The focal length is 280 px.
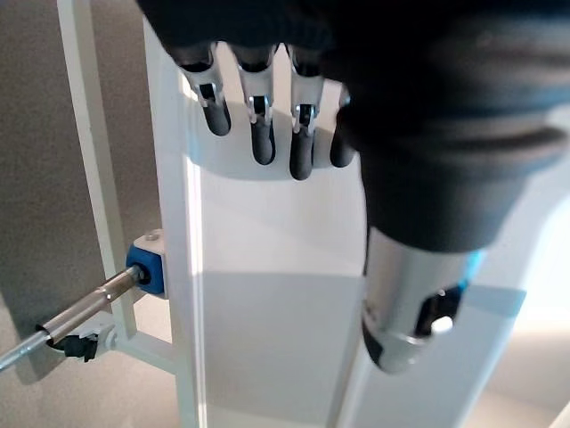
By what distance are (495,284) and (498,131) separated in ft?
0.349

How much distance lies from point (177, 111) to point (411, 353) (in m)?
0.171

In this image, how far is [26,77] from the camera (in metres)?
0.396

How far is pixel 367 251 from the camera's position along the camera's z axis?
7.2cm

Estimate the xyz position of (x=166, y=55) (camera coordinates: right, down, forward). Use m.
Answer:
(-0.070, -0.097, 0.157)

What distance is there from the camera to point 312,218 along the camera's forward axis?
0.163m

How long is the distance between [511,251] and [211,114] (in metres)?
0.149

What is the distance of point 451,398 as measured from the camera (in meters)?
0.147

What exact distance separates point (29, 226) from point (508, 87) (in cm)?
59.4

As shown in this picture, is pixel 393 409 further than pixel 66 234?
No

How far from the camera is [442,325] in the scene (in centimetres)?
6.8

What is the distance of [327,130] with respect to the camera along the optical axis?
0.144 metres

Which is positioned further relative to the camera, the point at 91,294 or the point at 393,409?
the point at 91,294

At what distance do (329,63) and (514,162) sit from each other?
0.038 m

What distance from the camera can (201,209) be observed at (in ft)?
0.609

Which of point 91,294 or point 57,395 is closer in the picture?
point 91,294

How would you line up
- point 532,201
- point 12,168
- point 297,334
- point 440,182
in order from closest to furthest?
1. point 440,182
2. point 532,201
3. point 297,334
4. point 12,168

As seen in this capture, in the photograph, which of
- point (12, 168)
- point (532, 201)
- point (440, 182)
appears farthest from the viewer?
point (12, 168)

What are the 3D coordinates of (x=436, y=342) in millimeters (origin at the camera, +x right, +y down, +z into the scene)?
(76, 59, 145)

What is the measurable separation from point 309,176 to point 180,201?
0.303 feet

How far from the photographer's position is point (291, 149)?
14.8cm

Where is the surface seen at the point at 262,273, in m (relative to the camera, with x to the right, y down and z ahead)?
(-0.019, 0.029, 0.185)

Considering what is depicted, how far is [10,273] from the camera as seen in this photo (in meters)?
0.426
